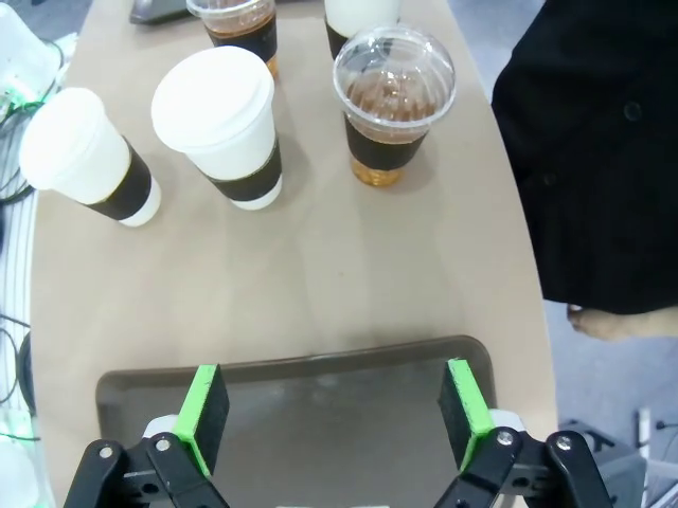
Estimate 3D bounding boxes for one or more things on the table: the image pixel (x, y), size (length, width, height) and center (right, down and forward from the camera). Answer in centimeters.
white paper cup: [213, 108], [8.3, 8.0, 17.0], [-9.0, -9.0, 31.3] cm
white paper cup: [70, 147], [8.3, 7.7, 16.6], [-22.2, -7.8, 31.2] cm
clear plastic cup: [392, 84], [8.0, 6.9, 17.5], [3.9, -10.7, 31.4] cm

